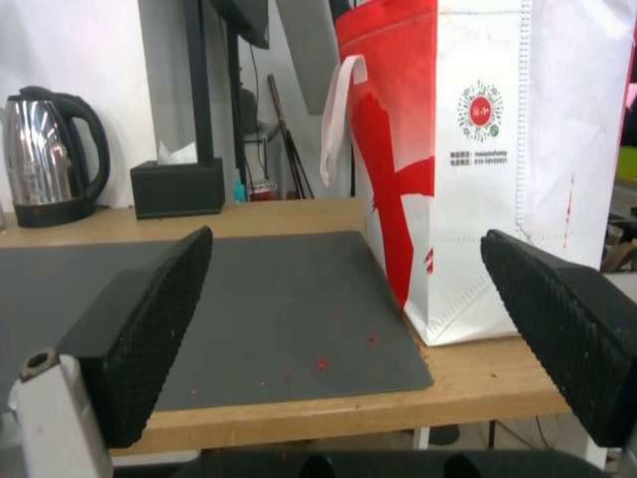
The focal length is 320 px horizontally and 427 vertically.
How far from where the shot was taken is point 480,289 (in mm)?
347

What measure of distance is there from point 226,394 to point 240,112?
4.267 ft

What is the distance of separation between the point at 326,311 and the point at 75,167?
72.5 centimetres

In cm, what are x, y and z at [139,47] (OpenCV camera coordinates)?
(-45.2, -36.8, 79.9)

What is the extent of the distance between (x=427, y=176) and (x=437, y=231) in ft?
0.145

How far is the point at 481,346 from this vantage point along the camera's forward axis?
361mm

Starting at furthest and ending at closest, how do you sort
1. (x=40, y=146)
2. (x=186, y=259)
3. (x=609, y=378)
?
(x=40, y=146), (x=186, y=259), (x=609, y=378)

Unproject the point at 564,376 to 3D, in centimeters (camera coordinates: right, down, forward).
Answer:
(6.7, 2.7, 8.8)

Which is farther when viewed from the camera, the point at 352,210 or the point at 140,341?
the point at 352,210

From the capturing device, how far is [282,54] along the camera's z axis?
2765 millimetres

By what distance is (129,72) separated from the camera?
813 mm

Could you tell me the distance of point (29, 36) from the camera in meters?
0.781

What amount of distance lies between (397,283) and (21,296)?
1.757ft

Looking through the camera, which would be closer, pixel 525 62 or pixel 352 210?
pixel 525 62

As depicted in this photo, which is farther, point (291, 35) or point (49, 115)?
point (291, 35)

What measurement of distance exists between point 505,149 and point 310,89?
5.845ft

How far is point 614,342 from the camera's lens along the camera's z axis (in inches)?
2.85

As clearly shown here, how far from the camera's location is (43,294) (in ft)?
1.545

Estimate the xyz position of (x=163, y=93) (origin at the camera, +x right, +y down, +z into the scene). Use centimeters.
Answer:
(-44.2, -31.6, 90.3)

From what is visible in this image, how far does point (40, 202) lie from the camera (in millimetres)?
738

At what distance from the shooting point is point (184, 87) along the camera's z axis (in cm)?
102.0

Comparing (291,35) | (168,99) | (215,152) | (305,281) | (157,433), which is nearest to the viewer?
(157,433)

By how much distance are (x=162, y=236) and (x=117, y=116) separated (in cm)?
34.5
